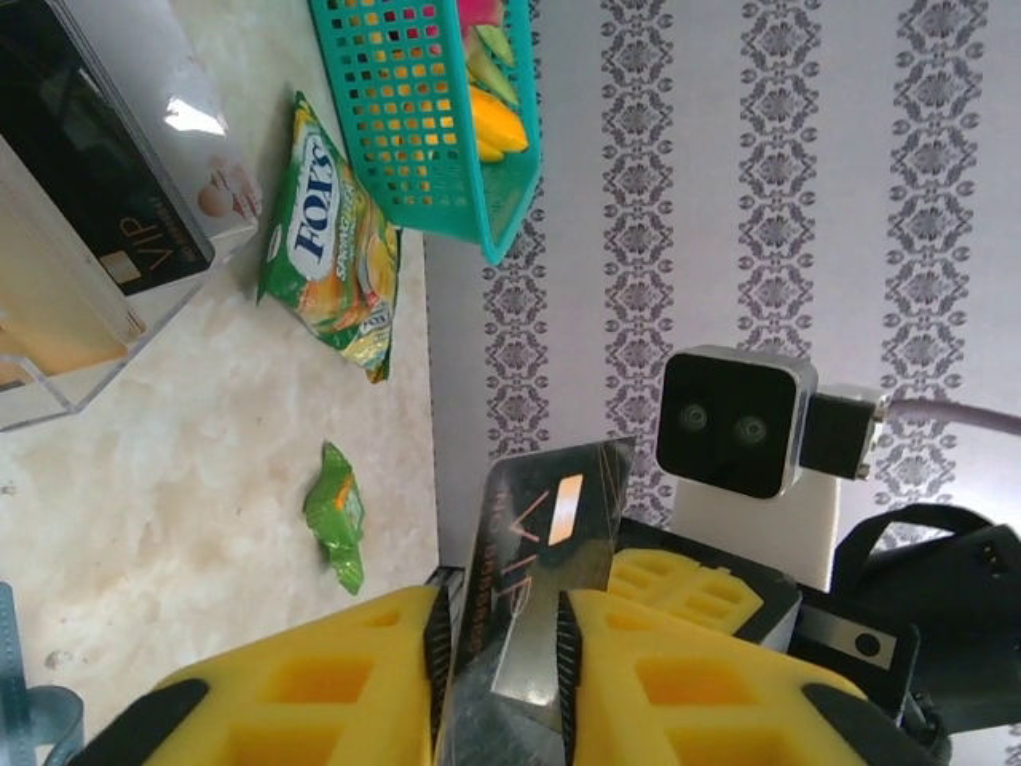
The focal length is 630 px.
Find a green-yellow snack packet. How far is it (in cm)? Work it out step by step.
Location: (335, 511)
Edges: (333, 444), (333, 567)
Size in the image = 567 − 444 = 123 px
Physical size ≈ 8.2 cm
Distance from the camera = focal length × physical size ÷ size in the image = 630 × 8.2 ÷ 123 = 42.0 cm
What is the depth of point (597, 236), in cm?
66.8
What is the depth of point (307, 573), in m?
0.407
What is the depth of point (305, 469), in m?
0.405
